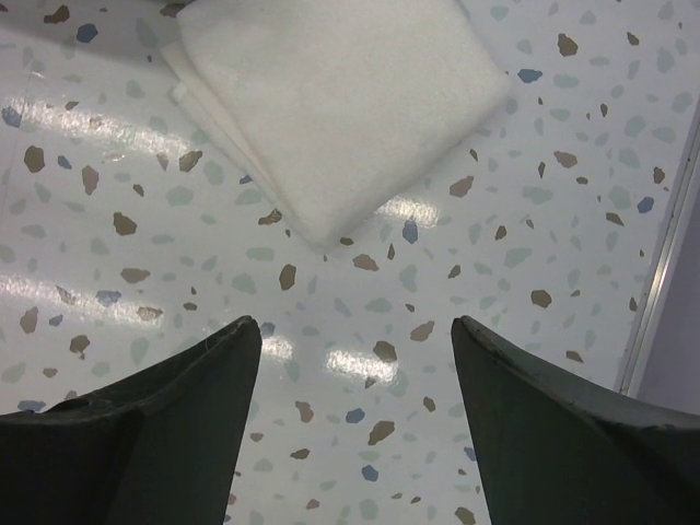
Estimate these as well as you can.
[request] How much is the distance from the surface at (294,403) to the surface at (183,393)? A rough figure will do. Write numbers in words.
[reply] two hundred seventy-four millimetres
[request] From where the camera sits, does the surface at (294,403) lie nearer than the surface at (280,135)?
[reply] no
[request] Depth estimate for the surface at (123,125), please. A rough figure will do. Write numbers in words.
[reply] three hundred fifteen millimetres
[request] So which is further, the surface at (77,209) or the surface at (644,357)?
[reply] the surface at (644,357)
[request] Distance of the surface at (280,135) relative to the surface at (644,357)? A rough figure will do. Write numbers in words.
[reply] three hundred fifty-seven millimetres
